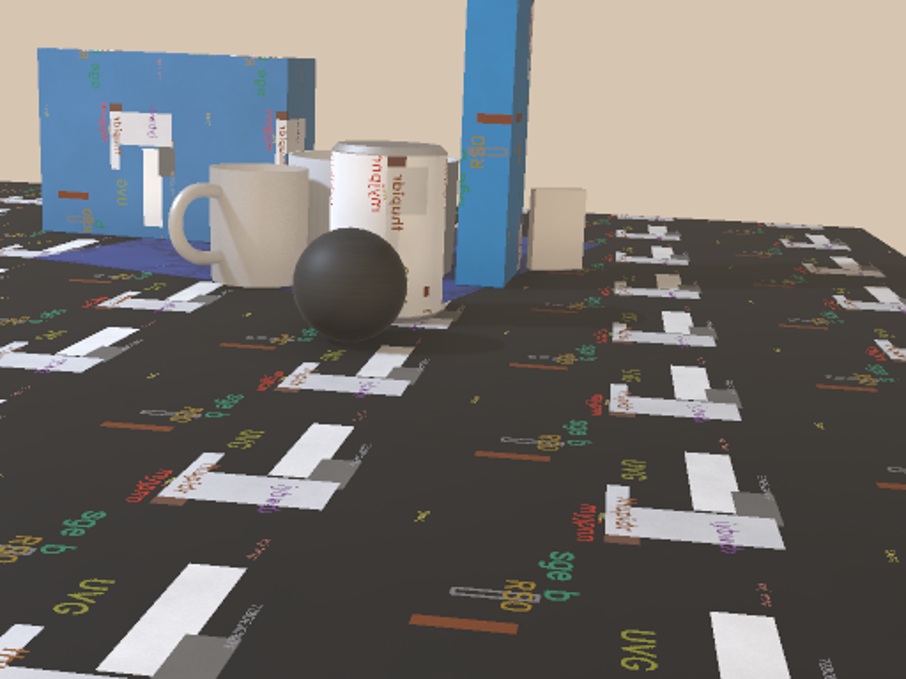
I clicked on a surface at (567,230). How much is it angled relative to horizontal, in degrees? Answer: 90
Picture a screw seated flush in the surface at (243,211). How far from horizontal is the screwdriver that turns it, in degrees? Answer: 1
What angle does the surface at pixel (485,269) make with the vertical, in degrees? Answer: 0
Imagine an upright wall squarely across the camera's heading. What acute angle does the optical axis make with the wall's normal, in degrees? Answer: 12
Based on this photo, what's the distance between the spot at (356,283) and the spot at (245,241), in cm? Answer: 21
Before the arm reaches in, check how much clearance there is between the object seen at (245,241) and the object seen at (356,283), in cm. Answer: 14
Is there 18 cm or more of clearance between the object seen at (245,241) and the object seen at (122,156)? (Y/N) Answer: N
